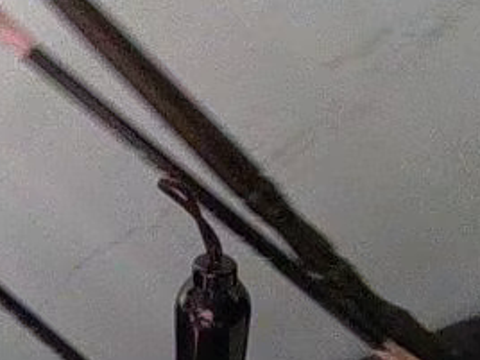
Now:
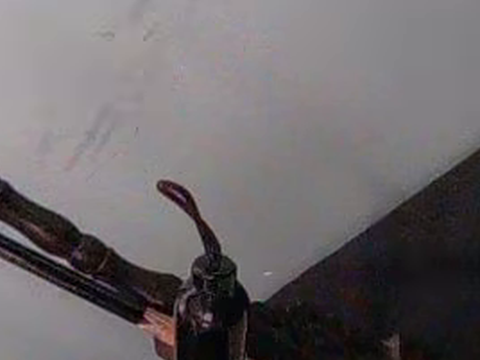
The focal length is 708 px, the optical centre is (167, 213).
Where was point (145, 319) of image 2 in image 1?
[385, 347]
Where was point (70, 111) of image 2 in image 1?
[266, 130]
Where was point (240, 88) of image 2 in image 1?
[443, 141]
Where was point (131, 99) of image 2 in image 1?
[330, 130]
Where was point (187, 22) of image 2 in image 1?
[411, 69]
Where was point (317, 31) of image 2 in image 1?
out of view
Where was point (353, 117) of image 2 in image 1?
out of view
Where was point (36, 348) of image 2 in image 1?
[150, 343]
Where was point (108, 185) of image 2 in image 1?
hidden
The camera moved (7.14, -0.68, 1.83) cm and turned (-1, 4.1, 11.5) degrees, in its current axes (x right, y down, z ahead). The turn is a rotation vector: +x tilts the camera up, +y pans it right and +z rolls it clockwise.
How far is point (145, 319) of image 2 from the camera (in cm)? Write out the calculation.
Same point in image 1: (385, 347)
Lens distortion: small
With the camera's turn undone = (385, 347) rotated by (1, -4.1, -11.5) degrees = (351, 292)
Shift in x = 351 - 145 = 206 px
Pixels from centre = 351 - 167 = 184 px
Depth = (focal length · move right - pixels from centre · move ahead) / shift = (708 · 7.14 - 184 · 1.83) / 206 = (5055.12 - 336.72) / 206 = 4718.4 / 206 = 22.9 cm
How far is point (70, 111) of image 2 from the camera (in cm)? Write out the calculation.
Same point in image 1: (266, 130)
Lens distortion: small
With the camera's turn undone = (266, 130) rotated by (1, -4.1, -11.5) degrees = (196, 105)
Shift in x = 196 - 70 = 126 px
Pixels from centre = 196 - 167 = 29 px
Depth = (focal length · move right - pixels from centre · move ahead) / shift = (708 · 7.14 - 29 · 1.83) / 126 = (5055.12 - 53.07) / 126 = 5002.05 / 126 = 39.7 cm
